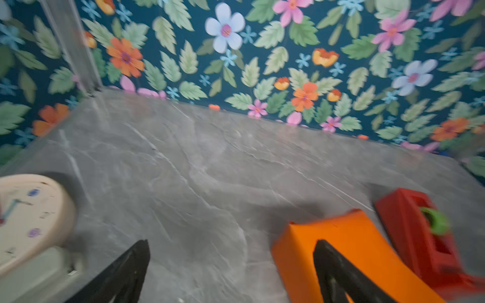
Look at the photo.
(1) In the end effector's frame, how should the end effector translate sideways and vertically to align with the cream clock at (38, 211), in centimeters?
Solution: Shift 25.0 centimeters left and 7.3 centimeters down.
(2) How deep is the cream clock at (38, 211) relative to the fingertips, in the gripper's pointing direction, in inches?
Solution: Looks like 3.8 inches.
